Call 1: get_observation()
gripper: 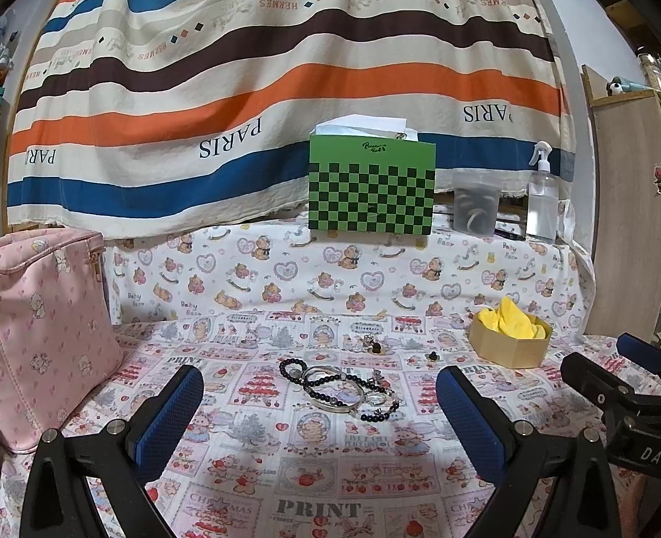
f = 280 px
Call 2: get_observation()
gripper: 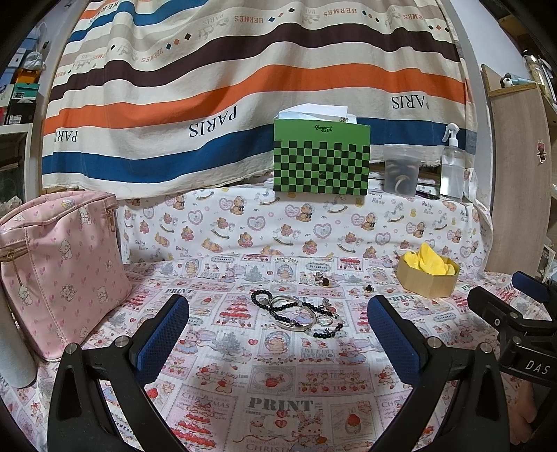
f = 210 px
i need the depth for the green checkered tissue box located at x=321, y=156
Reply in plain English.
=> It's roughly 35.2 cm from the lens.
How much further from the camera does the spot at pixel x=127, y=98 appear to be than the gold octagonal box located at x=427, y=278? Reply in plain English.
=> About 5.3 cm.
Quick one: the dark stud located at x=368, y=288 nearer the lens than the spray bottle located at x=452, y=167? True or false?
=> True.
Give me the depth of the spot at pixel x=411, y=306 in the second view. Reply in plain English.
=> Somewhere near 25.7 cm.
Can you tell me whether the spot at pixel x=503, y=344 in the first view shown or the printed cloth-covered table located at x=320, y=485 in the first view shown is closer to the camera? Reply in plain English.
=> It looks like the printed cloth-covered table located at x=320, y=485 in the first view shown is nearer.
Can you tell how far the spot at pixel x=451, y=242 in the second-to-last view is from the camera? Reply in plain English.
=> That's 40.7 cm.
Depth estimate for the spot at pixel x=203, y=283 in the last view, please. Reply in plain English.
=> 33.7 cm.
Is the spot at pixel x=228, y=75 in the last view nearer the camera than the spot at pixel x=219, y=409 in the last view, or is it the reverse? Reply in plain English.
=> The nearer one is the spot at pixel x=219, y=409 in the last view.
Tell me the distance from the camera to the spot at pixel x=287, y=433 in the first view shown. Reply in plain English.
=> About 19.6 cm from the camera.
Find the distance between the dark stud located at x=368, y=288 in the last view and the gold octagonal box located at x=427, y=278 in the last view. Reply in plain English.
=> They're about 10.3 cm apart.
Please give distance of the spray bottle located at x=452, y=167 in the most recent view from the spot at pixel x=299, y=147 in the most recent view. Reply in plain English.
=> roughly 42.5 cm
